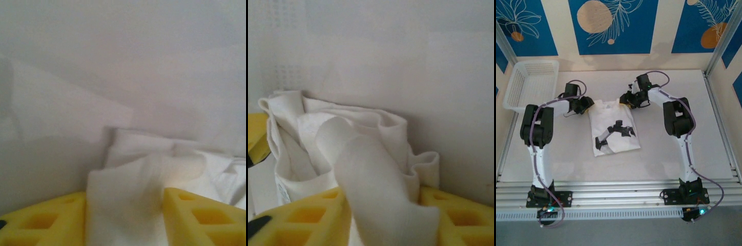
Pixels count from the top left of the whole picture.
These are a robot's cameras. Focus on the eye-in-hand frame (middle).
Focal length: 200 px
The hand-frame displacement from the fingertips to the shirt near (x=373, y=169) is 0.4 cm left, 2.7 cm up and 1.4 cm back.
